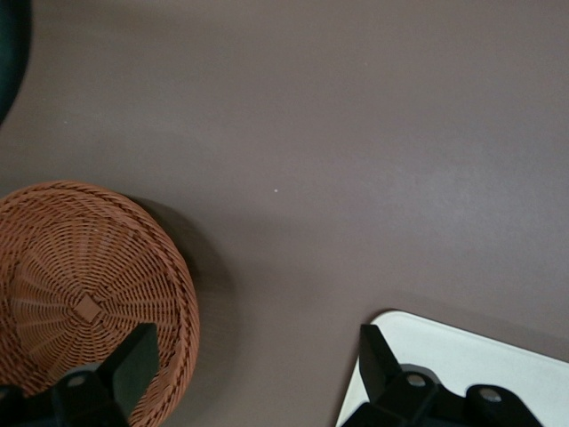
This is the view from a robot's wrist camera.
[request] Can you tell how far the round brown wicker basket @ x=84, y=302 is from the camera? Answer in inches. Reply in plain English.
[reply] Its depth is about 15.7 inches.
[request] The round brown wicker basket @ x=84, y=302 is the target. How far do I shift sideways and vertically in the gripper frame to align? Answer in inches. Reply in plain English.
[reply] It's 8.7 inches left and 3.3 inches down.
